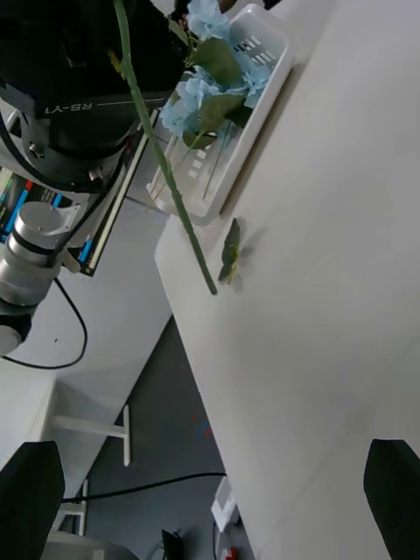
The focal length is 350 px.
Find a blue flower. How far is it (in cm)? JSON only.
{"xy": [205, 20], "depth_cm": 61.5}
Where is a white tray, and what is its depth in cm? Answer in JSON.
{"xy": [213, 171], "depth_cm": 77.6}
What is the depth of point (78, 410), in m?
3.15
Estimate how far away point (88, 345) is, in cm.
290.9
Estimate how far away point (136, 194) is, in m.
2.40
